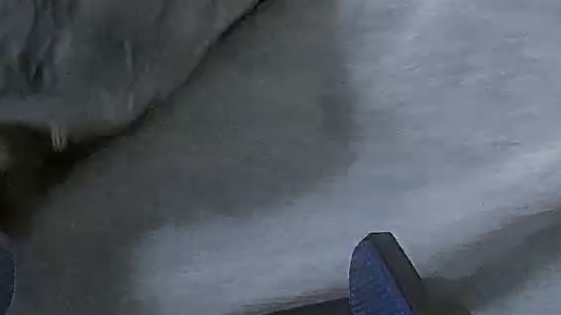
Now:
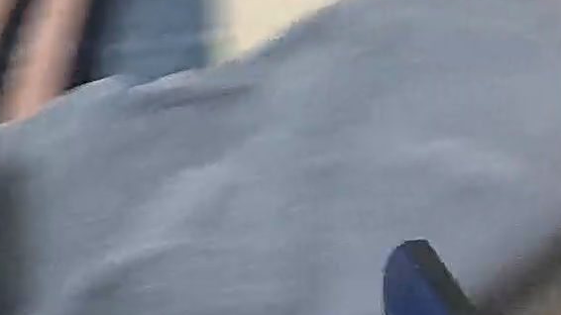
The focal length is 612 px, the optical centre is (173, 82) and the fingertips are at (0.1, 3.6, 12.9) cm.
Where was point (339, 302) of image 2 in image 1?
out of view
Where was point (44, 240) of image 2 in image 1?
[468, 102]
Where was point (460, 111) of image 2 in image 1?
out of view
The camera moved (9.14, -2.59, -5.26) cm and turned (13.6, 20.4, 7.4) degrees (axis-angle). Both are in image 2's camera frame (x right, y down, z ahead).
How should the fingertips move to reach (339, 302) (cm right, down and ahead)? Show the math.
Match in image 1: out of view, so can't triangulate
Depth ≈ 17.9 cm
Right of the camera ≈ 5.2 cm
Down from the camera ≈ 7.0 cm
Offset = (right, down, depth) − fingertips = (5.2, 7.0, 17.9) − (0.1, 3.6, 12.9) = (5.1, 3.4, 5.0) cm
Is that point where the fingertips would close? no
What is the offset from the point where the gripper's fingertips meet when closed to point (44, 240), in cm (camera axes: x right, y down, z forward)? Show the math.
Match in image 1: (468, 102)
Lens distortion: too large to triangulate
Depth ≈ 23.9 cm
Right of the camera ≈ -5.3 cm
Down from the camera ≈ 6.4 cm
Offset = (right, down, depth) − fingertips = (-5.3, 6.4, 23.9) − (0.1, 3.6, 12.9) = (-5.4, 2.8, 11.0) cm
Is that point where the fingertips would close? no
